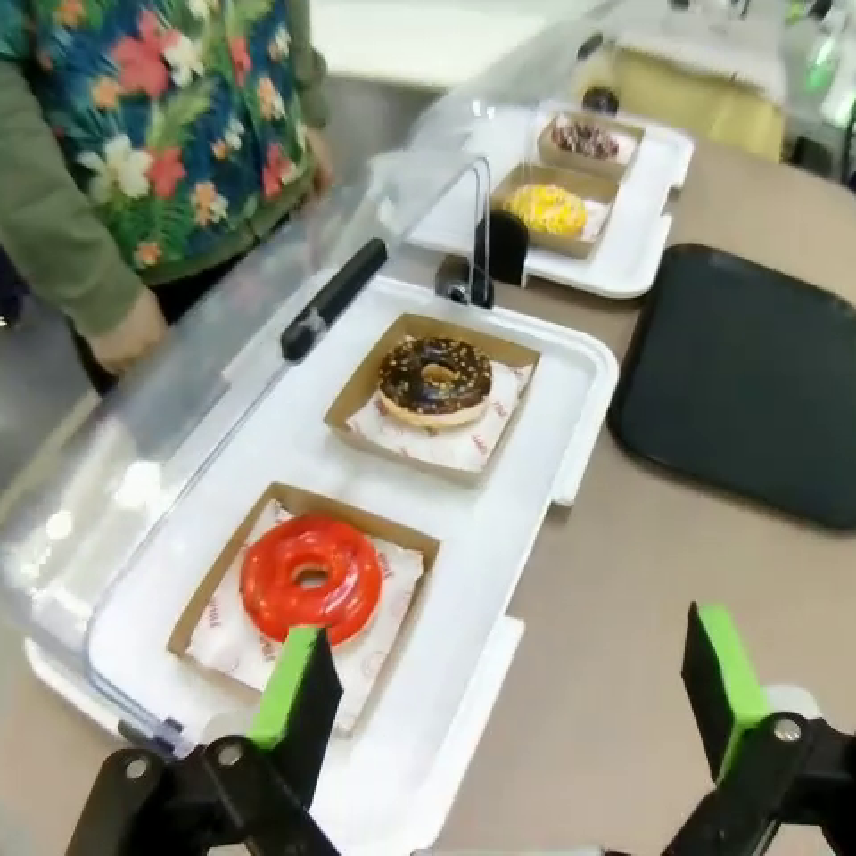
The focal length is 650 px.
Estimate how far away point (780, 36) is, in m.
1.757
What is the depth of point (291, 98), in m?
0.696
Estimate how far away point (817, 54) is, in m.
1.751
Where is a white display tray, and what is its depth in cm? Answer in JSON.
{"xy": [621, 271], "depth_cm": 66.9}
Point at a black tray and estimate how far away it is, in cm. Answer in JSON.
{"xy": [748, 393], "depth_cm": 56.9}
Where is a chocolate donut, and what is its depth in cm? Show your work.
Pixel: (434, 378)
Edges: (380, 382), (491, 382)
Apparent span = 491 − 380 = 111 px
True span ≈ 9.0 cm
Depth = focal length × true span / apparent span = 650 × 9.0 / 111 = 52.7 cm
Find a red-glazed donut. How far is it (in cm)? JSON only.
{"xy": [304, 544], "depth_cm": 41.6}
